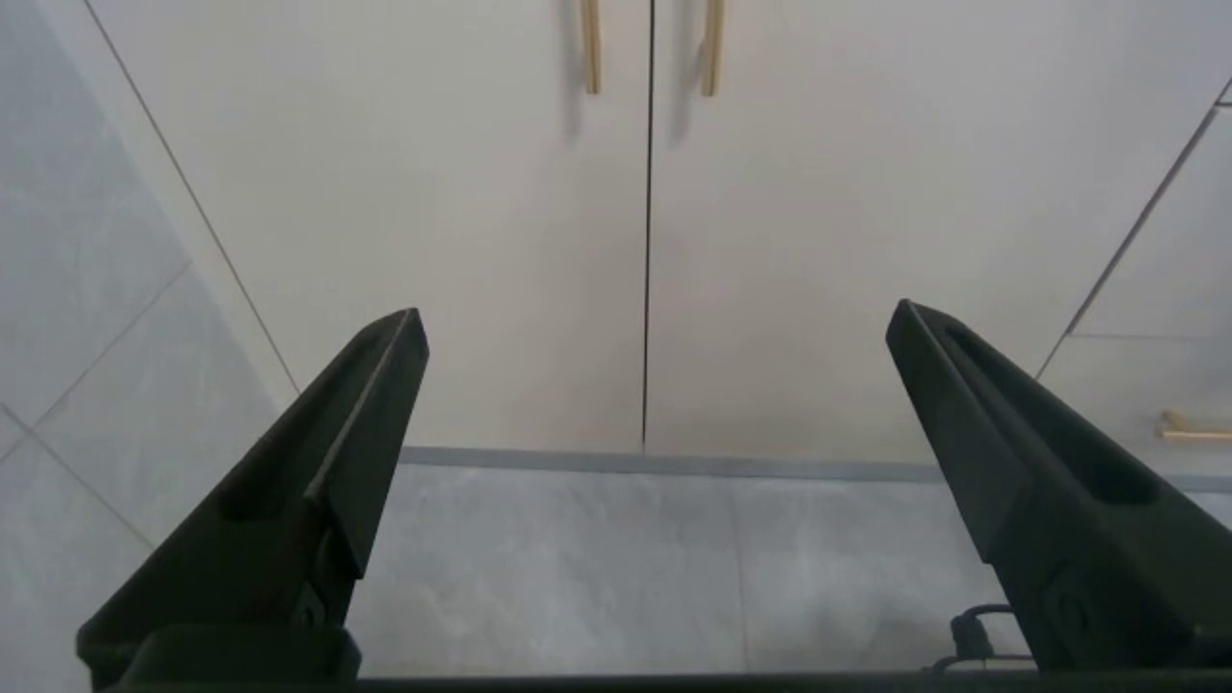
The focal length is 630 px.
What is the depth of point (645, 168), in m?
0.474
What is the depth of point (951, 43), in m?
0.406
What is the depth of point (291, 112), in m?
0.451
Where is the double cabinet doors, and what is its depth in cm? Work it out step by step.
Location: (828, 212)
Endpoints: (214, 231), (1129, 231)
Apparent size = 1129 - 214 = 915 px
Physical size: about 75.6 cm
Distance from the camera = focal length * physical size / apparent size = 630 * 75.6 / 915 = 52.1 cm
